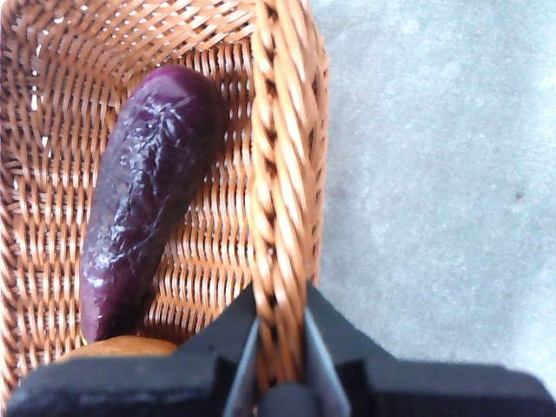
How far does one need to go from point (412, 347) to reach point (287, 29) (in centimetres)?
18.1

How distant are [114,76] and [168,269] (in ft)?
0.419

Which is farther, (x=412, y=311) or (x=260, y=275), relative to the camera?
(x=412, y=311)

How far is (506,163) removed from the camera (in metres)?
0.209

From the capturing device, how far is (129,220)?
0.187 meters

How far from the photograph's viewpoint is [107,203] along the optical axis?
0.190 meters

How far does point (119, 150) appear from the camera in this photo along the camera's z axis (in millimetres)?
185

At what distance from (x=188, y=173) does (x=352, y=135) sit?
0.114 m

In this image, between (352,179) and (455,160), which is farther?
(352,179)

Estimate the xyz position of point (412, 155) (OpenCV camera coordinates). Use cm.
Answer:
(7.5, -3.1, 23.3)

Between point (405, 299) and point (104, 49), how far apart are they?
22.7cm

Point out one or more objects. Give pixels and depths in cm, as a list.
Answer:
- potato (122, 347): 19.0 cm
- dark purple eggplant (143, 190): 18.3 cm
- dark grey table (434, 173): 22.5 cm

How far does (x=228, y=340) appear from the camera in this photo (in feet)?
0.280

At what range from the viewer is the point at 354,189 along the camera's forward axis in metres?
0.246

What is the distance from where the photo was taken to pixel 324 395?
0.266 feet

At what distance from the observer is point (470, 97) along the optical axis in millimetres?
222

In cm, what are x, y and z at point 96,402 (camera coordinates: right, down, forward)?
(-2.5, 2.6, 5.3)

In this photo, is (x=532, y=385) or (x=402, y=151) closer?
(x=532, y=385)
